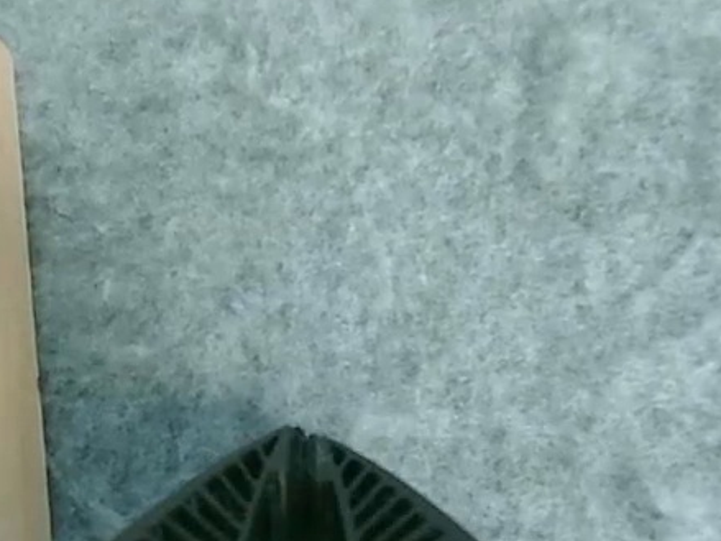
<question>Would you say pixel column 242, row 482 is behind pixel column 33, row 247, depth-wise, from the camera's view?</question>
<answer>No</answer>
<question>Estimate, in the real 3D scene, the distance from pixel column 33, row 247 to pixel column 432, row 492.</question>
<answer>10.3 cm</answer>
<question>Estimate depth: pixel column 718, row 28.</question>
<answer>16.7 cm</answer>
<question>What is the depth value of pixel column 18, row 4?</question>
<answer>18.8 cm</answer>
